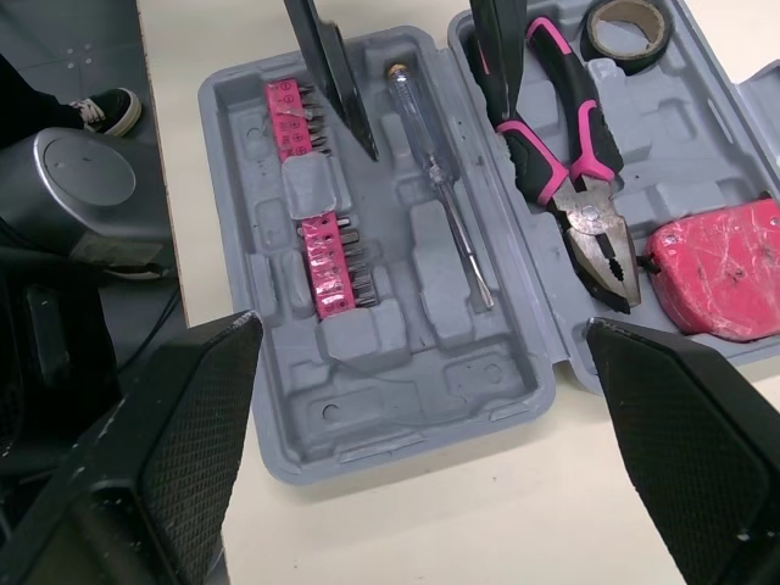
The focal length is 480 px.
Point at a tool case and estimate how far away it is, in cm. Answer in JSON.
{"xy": [423, 371], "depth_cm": 20.5}
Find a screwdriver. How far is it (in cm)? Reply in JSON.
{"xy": [418, 122], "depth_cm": 23.6}
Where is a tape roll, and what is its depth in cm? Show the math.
Location: (653, 24)
Edge pixels: (581, 37), (670, 37)
Span in the image = 670 - 581 = 89 px
Actual span ≈ 4.4 cm
Distance = focal length * actual span / span in the image = 480 * 4.4 / 89 = 23.7 cm
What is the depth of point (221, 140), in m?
0.24
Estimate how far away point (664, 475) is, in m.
0.07
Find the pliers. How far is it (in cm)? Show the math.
Location: (575, 194)
Edge pixels: (515, 183), (615, 144)
Span in the image = sqrt((615 - 515)^2 + (183 - 144)^2) = 107 px
Actual span ≈ 5.1 cm
Distance = focal length * actual span / span in the image = 480 * 5.1 / 107 = 22.9 cm
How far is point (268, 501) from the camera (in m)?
0.20
